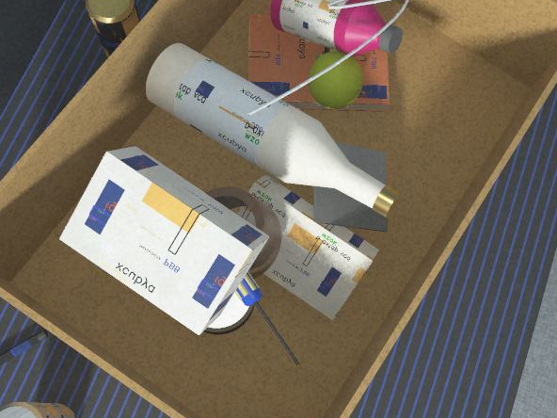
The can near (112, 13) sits 30.8 inches from the camera.
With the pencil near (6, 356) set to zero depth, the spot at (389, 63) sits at 4.9 inches.
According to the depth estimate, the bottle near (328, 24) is 31.6 inches from the camera.
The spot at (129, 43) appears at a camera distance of 28.9 inches.
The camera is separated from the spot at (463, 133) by 35.4 inches.
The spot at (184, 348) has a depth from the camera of 32.0 inches.
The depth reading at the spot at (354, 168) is 28.7 inches.
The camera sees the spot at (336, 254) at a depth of 30.4 inches.
